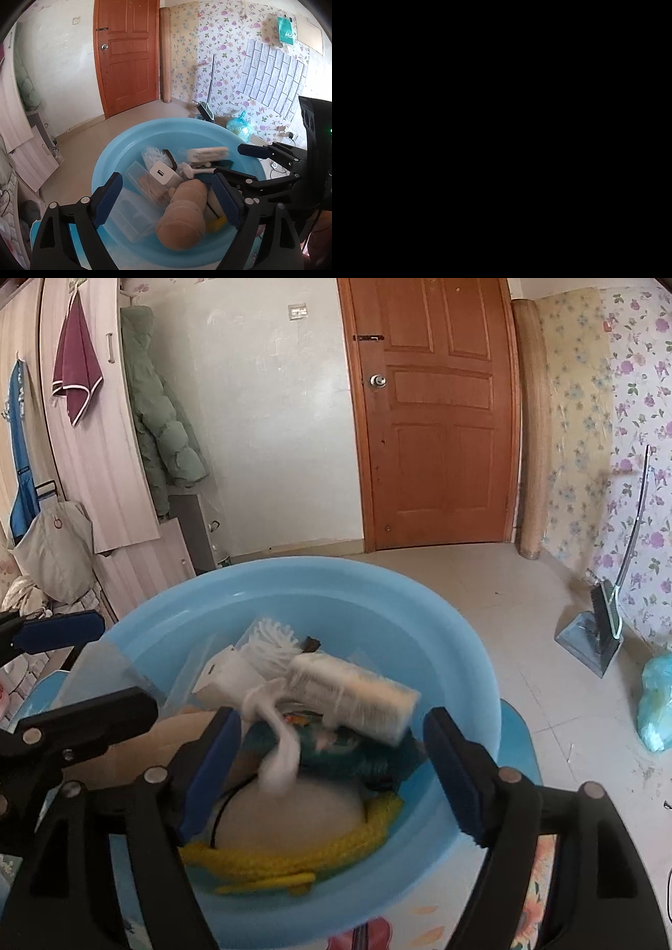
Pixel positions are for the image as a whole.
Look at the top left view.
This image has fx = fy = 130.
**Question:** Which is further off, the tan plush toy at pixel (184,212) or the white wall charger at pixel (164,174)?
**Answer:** the white wall charger

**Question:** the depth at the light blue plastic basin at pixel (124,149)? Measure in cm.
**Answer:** 21.2 centimeters

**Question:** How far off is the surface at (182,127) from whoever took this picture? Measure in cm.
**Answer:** 26.3 centimeters

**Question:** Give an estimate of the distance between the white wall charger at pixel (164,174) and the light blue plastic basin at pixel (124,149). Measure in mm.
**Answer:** 83 millimeters

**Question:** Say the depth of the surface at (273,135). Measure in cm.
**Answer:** 96.9 centimeters

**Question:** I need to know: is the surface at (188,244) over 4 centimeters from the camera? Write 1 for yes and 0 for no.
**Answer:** 1

